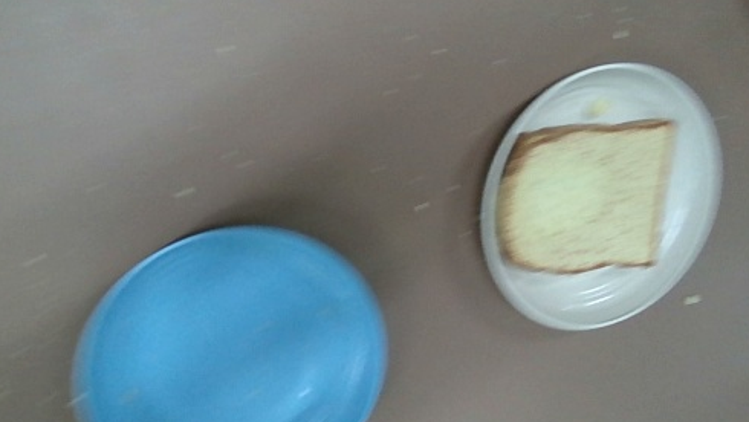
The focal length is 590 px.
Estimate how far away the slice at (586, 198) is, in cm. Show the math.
Real span ≈ 10.8 cm
Endpoints: (586, 126), (586, 269)
Span in the image = 269 - 126 = 143 px
Distance = focal length × real span / span in the image = 590 × 10.8 / 143 = 44.6 cm
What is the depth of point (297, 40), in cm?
37.8
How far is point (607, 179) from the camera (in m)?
0.434
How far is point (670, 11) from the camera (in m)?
0.441
